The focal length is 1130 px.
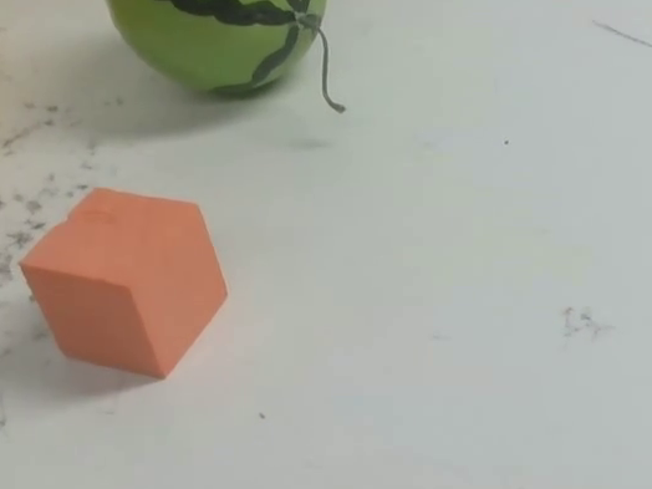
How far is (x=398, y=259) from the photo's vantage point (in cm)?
33.9

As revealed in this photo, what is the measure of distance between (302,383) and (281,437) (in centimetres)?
1.9

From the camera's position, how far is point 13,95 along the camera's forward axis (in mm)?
457

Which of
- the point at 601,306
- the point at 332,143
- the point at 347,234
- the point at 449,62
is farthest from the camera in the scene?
the point at 449,62

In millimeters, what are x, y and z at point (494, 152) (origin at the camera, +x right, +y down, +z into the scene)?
(56, -31, 372)

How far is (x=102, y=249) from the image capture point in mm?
313

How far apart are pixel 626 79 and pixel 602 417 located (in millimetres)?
157

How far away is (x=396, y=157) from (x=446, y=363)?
9.9 cm

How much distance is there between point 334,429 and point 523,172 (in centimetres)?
11.6

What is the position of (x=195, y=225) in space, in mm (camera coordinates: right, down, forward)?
(-35, -5, 320)

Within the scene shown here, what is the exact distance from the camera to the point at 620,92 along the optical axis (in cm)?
38.5

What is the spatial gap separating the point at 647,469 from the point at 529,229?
98 mm

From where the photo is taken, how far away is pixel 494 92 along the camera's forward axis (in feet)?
1.31

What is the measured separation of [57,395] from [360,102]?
0.15 metres

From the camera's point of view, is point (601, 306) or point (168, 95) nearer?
point (601, 306)

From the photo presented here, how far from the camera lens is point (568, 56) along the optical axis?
1.342 ft

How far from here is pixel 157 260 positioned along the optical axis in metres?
0.31

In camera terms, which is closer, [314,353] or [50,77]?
[314,353]

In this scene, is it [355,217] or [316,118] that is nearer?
[355,217]

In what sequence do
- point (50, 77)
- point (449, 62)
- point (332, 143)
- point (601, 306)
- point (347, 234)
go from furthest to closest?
point (50, 77), point (449, 62), point (332, 143), point (347, 234), point (601, 306)

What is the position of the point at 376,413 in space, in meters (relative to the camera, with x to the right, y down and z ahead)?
(0.013, 0.044, 0.294)

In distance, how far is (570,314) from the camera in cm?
30.7

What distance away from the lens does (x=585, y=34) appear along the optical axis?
1.371ft
